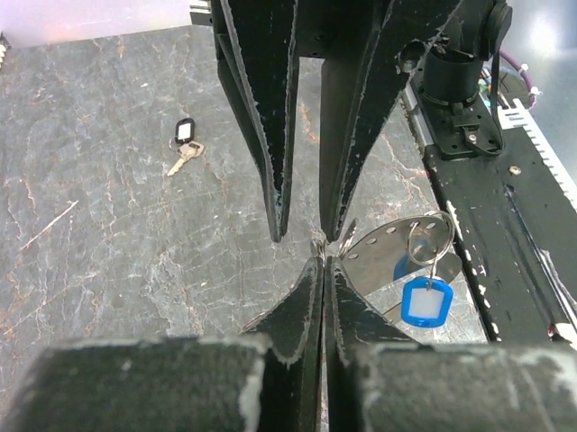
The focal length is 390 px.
Find which of point (528,283) and point (41,282) lies farther from the camera.
Options: point (41,282) | point (528,283)
point (41,282)
What's farther from the viewpoint: point (75,326) or point (7,247)?
Options: point (75,326) | point (7,247)
point (7,247)
Point (424,294) or point (96,264), which one's closer?
Options: point (96,264) | point (424,294)
point (424,294)
